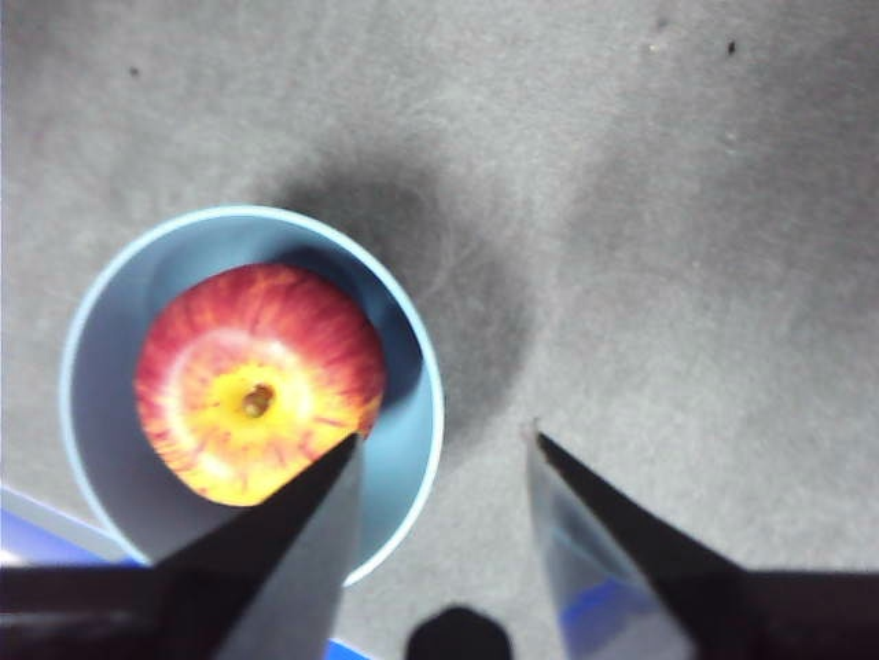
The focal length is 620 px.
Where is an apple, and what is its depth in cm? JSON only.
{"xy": [261, 371], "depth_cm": 17.9}
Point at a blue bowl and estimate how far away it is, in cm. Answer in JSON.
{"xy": [147, 509], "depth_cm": 20.7}
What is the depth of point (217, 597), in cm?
8.1
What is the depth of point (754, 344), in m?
0.214
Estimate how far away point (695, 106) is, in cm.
21.0
